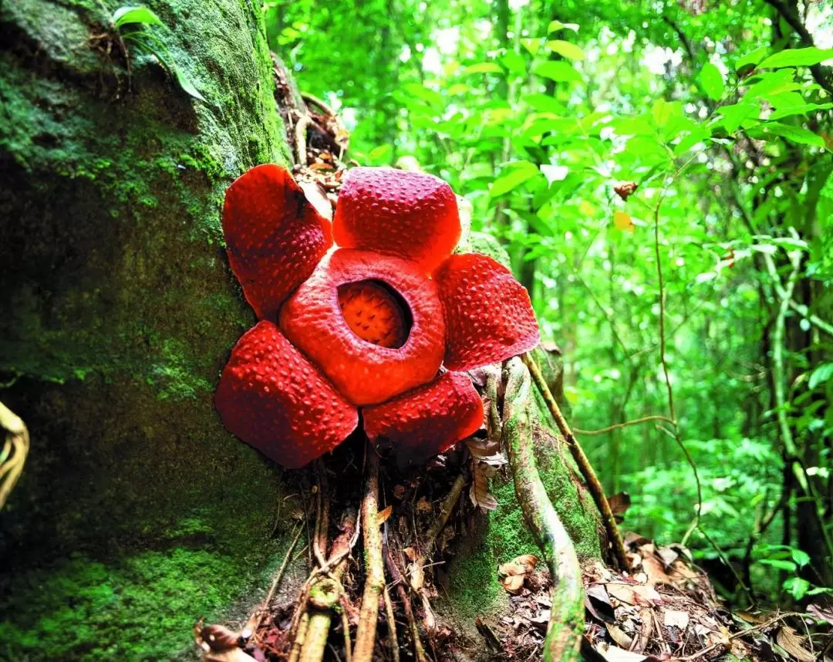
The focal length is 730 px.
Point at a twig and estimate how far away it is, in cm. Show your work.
Pixel: (664, 363)
Edges: (677, 170), (687, 540)
Apparent size = √((687 - 677)² + (540 - 170)²) = 370 px
Actual size ≈ 81.3 cm
Distance = focal length · actual size / apparent size = 730 · 81.3 / 370 = 160.4 cm
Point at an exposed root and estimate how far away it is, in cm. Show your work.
Pixel: (543, 521)
Edges: (508, 363), (575, 659)
Apparent size = √((575 - 508)² + (659 - 363)²) = 303 px
Actual size ≈ 41.5 cm
Distance = focal length · actual size / apparent size = 730 · 41.5 / 303 = 100.0 cm
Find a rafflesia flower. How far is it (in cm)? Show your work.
Pixel: (361, 315)
Edges: (231, 265), (526, 350)
Apparent size = √((526 - 231)² + (350 - 265)²) = 307 px
Actual size ≈ 42.6 cm
Distance = focal length · actual size / apparent size = 730 · 42.6 / 307 = 101.3 cm
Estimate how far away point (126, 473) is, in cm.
88.7
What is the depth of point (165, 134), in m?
0.913
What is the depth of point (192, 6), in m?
0.993
